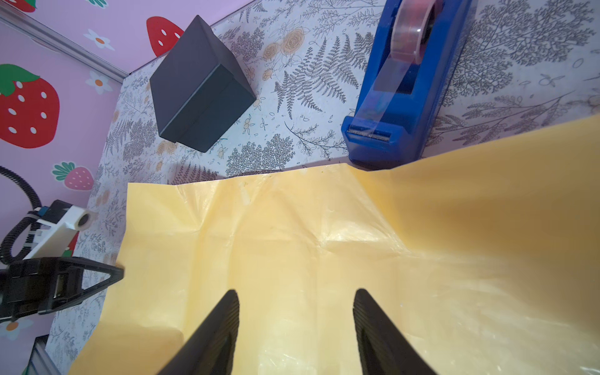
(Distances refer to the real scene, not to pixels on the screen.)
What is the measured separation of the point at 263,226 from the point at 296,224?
48 millimetres

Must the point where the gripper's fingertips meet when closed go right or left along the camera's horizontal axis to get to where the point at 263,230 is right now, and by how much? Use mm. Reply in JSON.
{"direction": "left", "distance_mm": 40}

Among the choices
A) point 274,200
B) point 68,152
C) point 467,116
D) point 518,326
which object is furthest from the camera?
point 68,152

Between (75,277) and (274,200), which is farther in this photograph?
(75,277)

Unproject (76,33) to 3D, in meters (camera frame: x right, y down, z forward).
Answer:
(-0.585, -0.371, 0.558)

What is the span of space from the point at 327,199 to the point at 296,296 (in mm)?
101

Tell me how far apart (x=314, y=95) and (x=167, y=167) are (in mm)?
321

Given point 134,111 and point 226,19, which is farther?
point 134,111

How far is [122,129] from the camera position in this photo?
1.879 feet

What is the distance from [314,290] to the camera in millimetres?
215

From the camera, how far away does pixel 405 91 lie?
0.538 ft

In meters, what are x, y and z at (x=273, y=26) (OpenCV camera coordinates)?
(-0.037, -0.238, 0.342)

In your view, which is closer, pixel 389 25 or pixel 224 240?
pixel 389 25

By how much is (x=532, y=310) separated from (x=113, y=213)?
2.218 ft

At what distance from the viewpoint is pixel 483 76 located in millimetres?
182

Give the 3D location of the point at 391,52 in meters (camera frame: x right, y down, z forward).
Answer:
(0.072, -0.093, 0.160)

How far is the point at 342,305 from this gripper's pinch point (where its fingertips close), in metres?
0.126

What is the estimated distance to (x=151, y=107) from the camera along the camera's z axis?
0.513m

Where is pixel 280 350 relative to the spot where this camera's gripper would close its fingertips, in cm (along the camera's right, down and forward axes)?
(-1.6, 11.2, 12.3)

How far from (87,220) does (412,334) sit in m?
0.471

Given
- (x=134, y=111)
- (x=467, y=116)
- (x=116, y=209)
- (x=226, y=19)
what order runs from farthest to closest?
(x=134, y=111)
(x=116, y=209)
(x=226, y=19)
(x=467, y=116)

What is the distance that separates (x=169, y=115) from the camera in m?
0.291

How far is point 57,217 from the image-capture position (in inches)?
12.33

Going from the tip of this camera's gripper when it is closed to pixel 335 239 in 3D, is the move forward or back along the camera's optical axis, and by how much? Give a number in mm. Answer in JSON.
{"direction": "forward", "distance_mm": 121}

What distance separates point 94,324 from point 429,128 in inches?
25.62

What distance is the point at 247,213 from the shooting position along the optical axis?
0.280 m

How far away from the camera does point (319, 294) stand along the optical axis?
211mm
